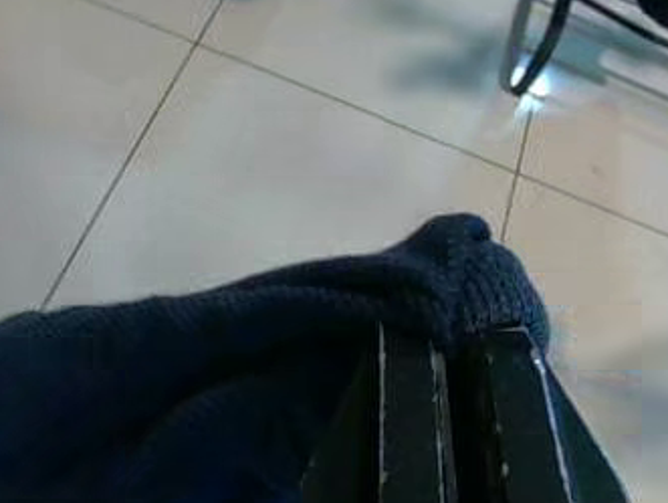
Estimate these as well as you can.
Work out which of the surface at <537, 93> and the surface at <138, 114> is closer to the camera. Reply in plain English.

Between the surface at <537, 93> and the surface at <138, 114>, the one that comes first in depth is the surface at <138, 114>.

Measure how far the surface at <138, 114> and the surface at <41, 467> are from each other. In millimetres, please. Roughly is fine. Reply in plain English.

The straight-line distance between the surface at <138, 114> and the surface at <41, 467> is 995 millimeters.

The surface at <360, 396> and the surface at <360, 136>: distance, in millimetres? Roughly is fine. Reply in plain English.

Measured in 3D, the distance from the surface at <360, 396> to the surface at <360, 136> is 1110 millimeters.

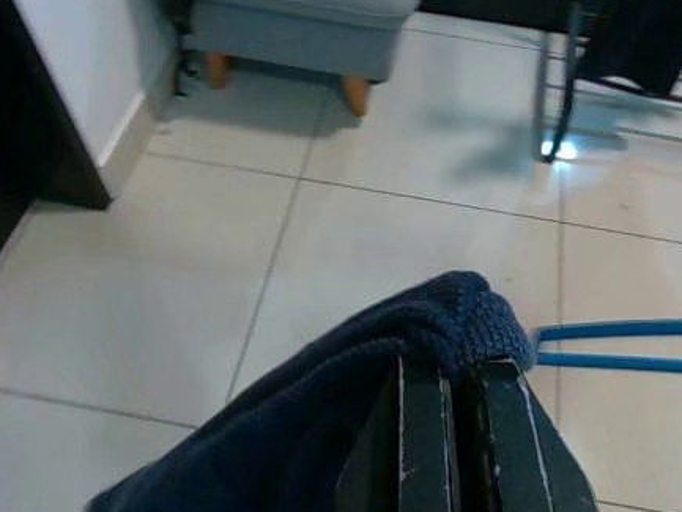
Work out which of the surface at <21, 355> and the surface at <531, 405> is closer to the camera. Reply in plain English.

Between the surface at <21, 355> and the surface at <531, 405>, the one that comes first in depth is the surface at <531, 405>.

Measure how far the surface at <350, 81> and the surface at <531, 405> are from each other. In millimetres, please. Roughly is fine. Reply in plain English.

The straight-line distance between the surface at <350, 81> and the surface at <531, 405> is 1207 millimeters.

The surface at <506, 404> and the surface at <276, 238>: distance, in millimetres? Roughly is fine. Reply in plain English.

Measured in 3D, the distance from the surface at <506, 404> to the surface at <276, 238> is 1071 millimeters.

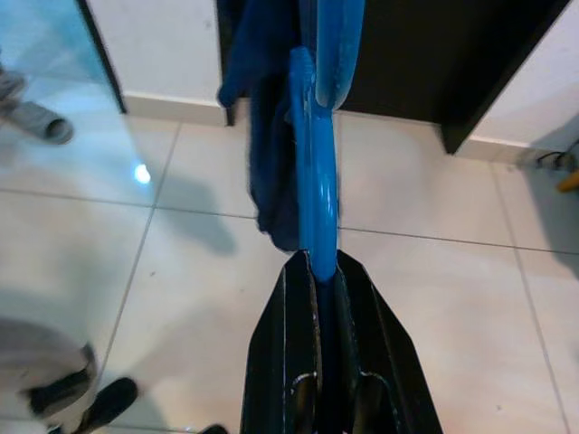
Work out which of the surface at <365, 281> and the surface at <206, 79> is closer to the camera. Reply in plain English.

Between the surface at <365, 281> and the surface at <206, 79>, the one that comes first in depth is the surface at <365, 281>.

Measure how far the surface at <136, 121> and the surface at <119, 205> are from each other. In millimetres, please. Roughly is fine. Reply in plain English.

The straight-line distance between the surface at <136, 121> and the surface at <119, 205> is 294 millimeters.

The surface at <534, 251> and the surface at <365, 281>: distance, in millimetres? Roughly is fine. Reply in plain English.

Measured in 3D, the distance from the surface at <534, 251> to the surface at <365, 281> is 1155 millimeters.

